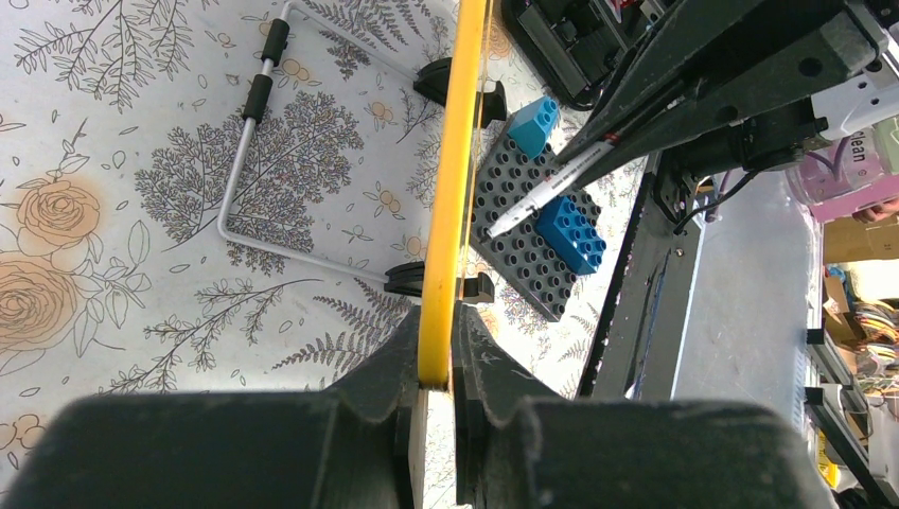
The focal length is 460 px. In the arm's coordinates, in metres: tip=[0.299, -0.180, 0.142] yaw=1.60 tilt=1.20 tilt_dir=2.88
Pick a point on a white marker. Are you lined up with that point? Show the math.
White marker: at (557, 182)
Spot straight below the gripper: (306, 336)
Error right in the image ≈ 0.084 m
Error up in the image ≈ 0.075 m
Image right, in the arm's axes = (cos(yaw), sin(yaw)) = (cos(1.60), sin(1.60)) = (-0.029, 1.000)
Image up, in the arm's axes = (-sin(yaw), cos(yaw)) = (-1.000, -0.029)
Move = error right · image right + error up · image up = 0.084 · (-0.029, 1.000) + 0.075 · (-1.000, -0.029) = (-0.077, 0.082) m
New position = tip + move = (0.299, -0.180) + (-0.077, 0.082) = (0.222, -0.098) m
Length of the move = √((-0.077)² + 0.082²) = 0.112 m
Lined up (within 0.02 m)? 0.112 ≥ 0.02, so no
